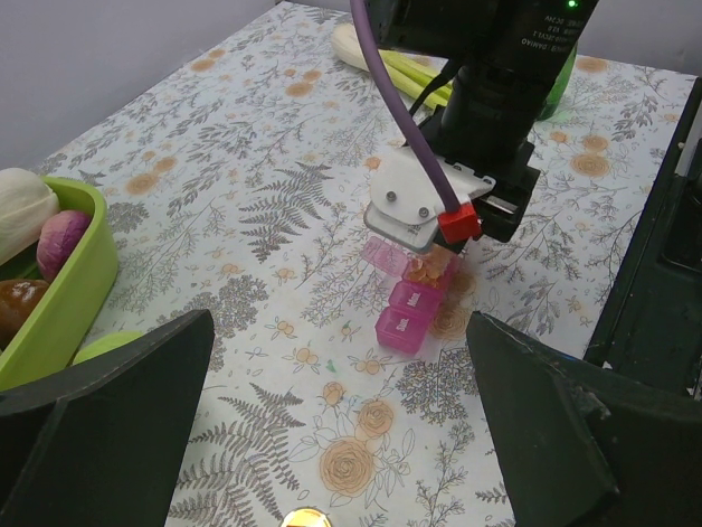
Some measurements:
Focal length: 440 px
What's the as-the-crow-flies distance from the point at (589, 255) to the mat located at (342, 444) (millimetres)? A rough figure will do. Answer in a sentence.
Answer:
I'd say 282 mm.
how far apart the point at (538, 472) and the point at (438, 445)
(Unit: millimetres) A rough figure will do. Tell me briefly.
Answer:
239 mm
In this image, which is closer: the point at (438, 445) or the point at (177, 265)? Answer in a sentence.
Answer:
That's the point at (438, 445).
